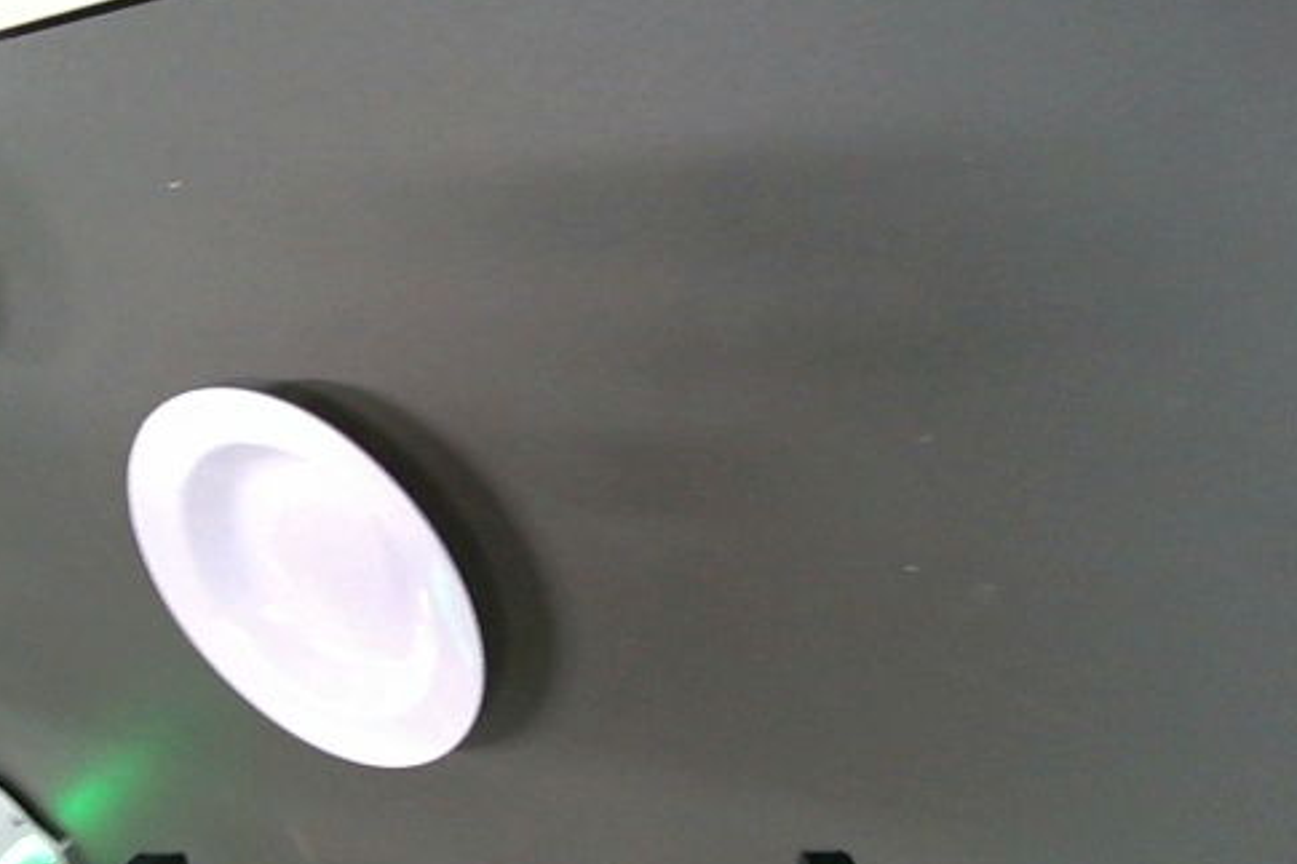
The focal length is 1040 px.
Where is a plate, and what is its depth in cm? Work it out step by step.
Pixel: (295, 560)
Opposite edges: (155, 410), (458, 743)
Size in pixels = √((458 − 155)² + (743 − 410)²) = 450 px
Physical size ≈ 21.7 cm
Depth = focal length × physical size ÷ size in pixels = 1040 × 21.7 ÷ 450 = 50.2 cm
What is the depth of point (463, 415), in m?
0.445
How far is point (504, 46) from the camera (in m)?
0.354
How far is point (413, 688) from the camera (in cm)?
52.4
